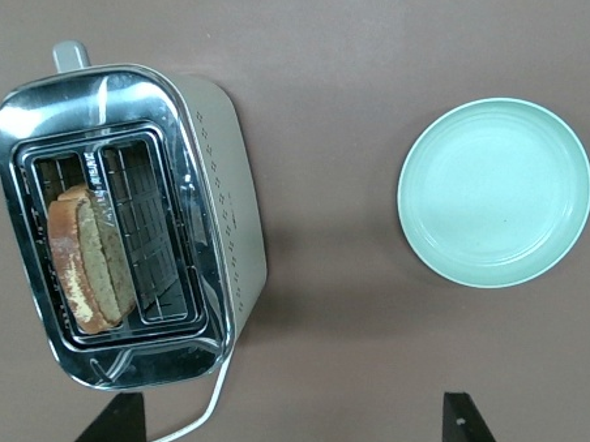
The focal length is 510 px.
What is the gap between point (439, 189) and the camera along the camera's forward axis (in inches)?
20.69

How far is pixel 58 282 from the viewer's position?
1.303 feet

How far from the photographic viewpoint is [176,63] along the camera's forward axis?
1.738ft

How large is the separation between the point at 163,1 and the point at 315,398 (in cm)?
46.7

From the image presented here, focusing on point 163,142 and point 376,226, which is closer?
point 163,142

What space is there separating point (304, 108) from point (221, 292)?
0.754 feet

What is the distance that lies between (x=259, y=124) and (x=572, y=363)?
443 millimetres

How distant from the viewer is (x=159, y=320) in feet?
1.310

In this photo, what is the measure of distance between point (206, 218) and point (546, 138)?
0.354 m

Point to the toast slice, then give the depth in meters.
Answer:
(89, 257), 0.361 meters

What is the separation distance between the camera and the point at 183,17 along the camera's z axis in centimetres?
51.9

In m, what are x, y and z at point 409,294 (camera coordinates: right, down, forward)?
(0.128, 0.081, 0.560)

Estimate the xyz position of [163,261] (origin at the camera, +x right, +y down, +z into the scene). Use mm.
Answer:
(-107, 33, 423)

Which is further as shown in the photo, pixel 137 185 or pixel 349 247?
pixel 349 247

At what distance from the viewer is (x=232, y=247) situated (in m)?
0.417

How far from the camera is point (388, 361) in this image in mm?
580

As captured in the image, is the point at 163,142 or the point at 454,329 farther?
the point at 454,329

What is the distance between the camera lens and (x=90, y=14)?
52.8cm
